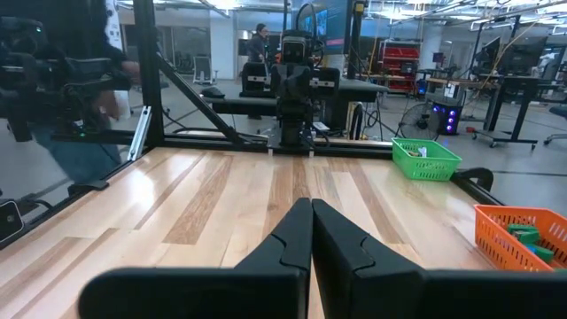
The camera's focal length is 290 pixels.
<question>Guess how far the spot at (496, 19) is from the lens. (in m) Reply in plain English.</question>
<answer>The camera is separated from the spot at (496, 19) by 4.244 metres.</answer>
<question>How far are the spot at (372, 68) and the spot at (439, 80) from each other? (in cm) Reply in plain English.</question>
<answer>The vector from the spot at (372, 68) to the spot at (439, 80) has a length of 109.6 centimetres.</answer>
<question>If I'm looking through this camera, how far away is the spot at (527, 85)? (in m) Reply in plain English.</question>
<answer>The distance between the lens and the spot at (527, 85) is 4.004 metres.</answer>
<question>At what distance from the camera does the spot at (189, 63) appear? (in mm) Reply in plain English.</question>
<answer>The camera is separated from the spot at (189, 63) by 4628 millimetres.</answer>
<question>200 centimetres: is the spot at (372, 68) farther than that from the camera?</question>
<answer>Yes</answer>
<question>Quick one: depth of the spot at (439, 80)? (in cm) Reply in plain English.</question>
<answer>The estimated depth of the spot at (439, 80) from the camera is 466.9 centimetres.</answer>
